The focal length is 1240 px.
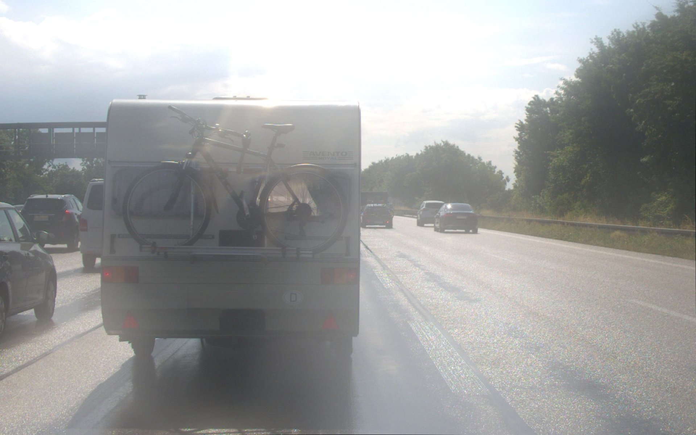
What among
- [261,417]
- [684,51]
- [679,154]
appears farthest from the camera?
[679,154]

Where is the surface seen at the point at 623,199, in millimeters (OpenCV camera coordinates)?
(12875, -637, 57554)

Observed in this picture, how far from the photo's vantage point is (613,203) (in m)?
59.3

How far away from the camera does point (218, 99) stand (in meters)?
10.9

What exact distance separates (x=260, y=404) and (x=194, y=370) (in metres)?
0.82

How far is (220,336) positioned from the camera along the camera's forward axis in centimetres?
1013

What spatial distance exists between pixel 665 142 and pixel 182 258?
45.7m

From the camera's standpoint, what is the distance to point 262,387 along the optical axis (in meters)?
10.00

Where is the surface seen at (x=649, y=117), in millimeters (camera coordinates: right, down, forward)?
(11943, -3715, 48820)

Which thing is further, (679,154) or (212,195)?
(679,154)

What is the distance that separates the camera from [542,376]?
11.0 metres

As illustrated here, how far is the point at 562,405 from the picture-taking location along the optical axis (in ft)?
30.7

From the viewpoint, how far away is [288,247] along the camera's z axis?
9.80 m

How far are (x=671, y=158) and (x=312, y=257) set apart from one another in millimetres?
45431

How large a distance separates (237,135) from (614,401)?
3.57m

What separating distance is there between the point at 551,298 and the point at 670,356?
24.4 feet

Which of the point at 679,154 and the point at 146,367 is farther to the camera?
the point at 679,154

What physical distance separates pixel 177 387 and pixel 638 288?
13.6 metres

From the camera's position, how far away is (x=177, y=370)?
10.1 metres

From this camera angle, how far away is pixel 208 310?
10022 millimetres

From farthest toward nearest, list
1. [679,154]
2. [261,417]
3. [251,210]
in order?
[679,154] > [251,210] > [261,417]

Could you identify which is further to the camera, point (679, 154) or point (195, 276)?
point (679, 154)

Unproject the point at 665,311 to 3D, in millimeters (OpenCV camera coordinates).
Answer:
(4484, 1375, 17451)
